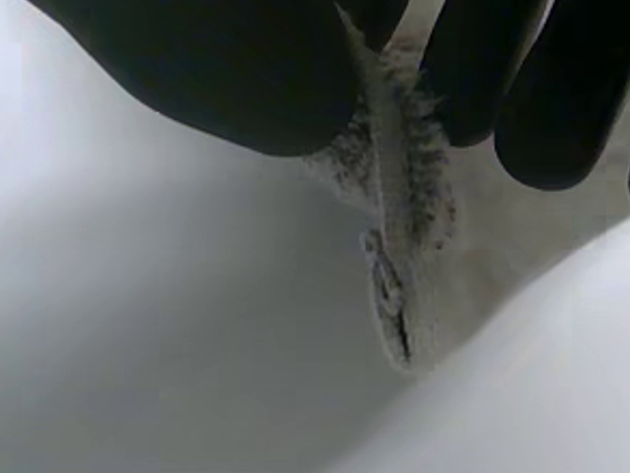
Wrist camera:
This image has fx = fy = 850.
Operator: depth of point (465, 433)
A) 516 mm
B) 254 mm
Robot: B)
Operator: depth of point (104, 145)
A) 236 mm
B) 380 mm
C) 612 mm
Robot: A)
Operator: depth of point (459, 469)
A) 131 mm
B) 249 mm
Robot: B)
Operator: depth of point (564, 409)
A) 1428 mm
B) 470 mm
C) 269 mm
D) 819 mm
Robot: C)
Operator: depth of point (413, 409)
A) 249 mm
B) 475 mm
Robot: A)
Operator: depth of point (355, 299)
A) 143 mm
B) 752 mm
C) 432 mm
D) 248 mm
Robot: D)
